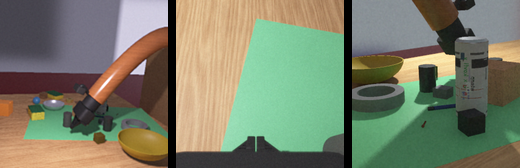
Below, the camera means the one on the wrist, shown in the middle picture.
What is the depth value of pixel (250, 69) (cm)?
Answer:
Around 20.1 cm.
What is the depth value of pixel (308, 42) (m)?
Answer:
I'd estimate 0.225 m.
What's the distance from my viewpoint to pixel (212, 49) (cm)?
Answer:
Maybe 21.1 cm.
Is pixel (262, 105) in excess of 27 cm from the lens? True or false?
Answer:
false
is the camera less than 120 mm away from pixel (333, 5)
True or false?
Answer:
false
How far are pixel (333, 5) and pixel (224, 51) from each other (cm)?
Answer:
Looks like 18.3 cm.
